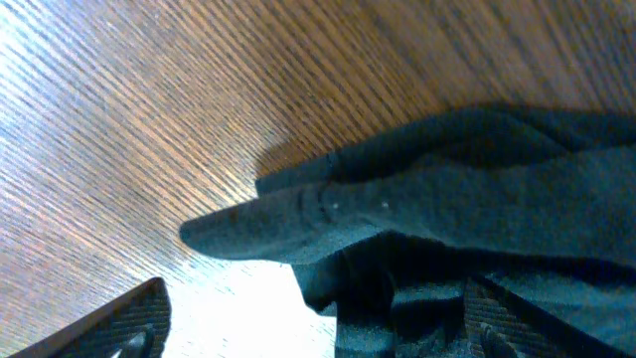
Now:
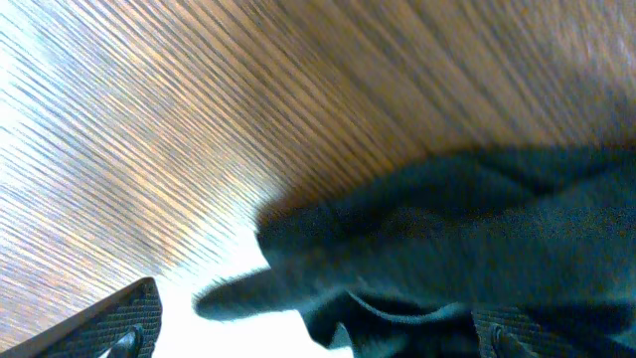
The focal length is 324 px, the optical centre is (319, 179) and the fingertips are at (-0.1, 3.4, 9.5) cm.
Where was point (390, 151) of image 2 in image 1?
[408, 105]
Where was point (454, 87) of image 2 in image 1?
[485, 35]
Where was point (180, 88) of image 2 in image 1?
[185, 18]
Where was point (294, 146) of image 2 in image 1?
[305, 93]
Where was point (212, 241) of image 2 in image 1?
[212, 198]
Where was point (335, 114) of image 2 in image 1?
[352, 60]
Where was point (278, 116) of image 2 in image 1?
[289, 57]
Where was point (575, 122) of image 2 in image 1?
[615, 88]
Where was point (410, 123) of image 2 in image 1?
[434, 74]
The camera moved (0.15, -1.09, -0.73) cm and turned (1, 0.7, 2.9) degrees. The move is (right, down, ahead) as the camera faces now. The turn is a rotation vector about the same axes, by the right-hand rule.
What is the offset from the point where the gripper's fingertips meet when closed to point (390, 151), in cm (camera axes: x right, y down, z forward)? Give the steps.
In image 1: (408, 105)
Lens distortion: small
With the camera's turn undone = (408, 105) rotated by (-1, -0.7, -2.9) degrees = (400, 107)
Disparity in y = 107 - 151 = -44 px
Pixels from centre = 107 - 179 = -72 px
Depth = (focal length · move down - pixels from centre · move ahead) / disparity = (324 · (-1.09) - (-72) · (-0.73)) / (-44) = (-353.16 - 52.56) / (-44) = -405.72 / (-44) = 9.2 cm
Right of the camera = (x - centre x) · depth / focal length = (390 - 319) · 9.2 / 324 = 2.0 cm
Down from the camera = (y - centre y) · depth / focal length = (151 - 179) · 9.2 / 324 = -0.8 cm
Offset = (right, down, depth) - fingertips = (2.0, -0.8, 9.2) - (-0.1, 3.4, 9.5) = (2.1, -4.2, -0.3) cm
Would the fingertips close on that exact spot? no
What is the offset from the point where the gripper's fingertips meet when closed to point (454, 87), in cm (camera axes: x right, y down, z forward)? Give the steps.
In image 1: (485, 35)
Lens distortion: small
With the camera's turn undone = (485, 35) rotated by (-1, -0.7, -2.9) degrees = (472, 35)
Disparity in y = 35 - 87 = -52 px
Pixels from centre = 35 - 179 = -144 px
Depth = (focal length · move down - pixels from centre · move ahead) / disparity = (324 · (-1.09) - (-144) · (-0.73)) / (-52) = (-353.16 - 105.12) / (-52) = -458.28 / (-52) = 8.8 cm
Right of the camera = (x - centre x) · depth / focal length = (454 - 319) · 8.8 / 324 = 3.7 cm
Down from the camera = (y - centre y) · depth / focal length = (87 - 179) · 8.8 / 324 = -2.5 cm
Offset = (right, down, depth) - fingertips = (3.7, -2.5, 8.8) - (-0.1, 3.4, 9.5) = (3.8, -5.9, -0.7) cm
Would the fingertips close on that exact spot? no
